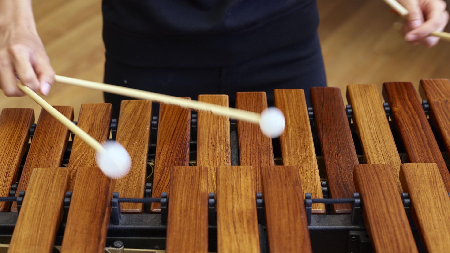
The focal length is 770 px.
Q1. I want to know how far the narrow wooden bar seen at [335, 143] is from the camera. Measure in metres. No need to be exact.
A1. 1.01 metres from the camera.

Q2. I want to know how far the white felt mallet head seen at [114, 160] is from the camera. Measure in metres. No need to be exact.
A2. 0.91 metres from the camera.

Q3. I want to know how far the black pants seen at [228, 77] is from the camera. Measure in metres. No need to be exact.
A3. 1.21 metres from the camera.

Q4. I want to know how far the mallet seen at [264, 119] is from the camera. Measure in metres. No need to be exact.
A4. 0.94 metres from the camera.

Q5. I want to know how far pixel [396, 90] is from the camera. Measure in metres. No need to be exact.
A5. 1.09 metres from the camera.

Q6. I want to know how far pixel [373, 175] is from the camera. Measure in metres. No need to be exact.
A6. 0.92 metres from the camera.

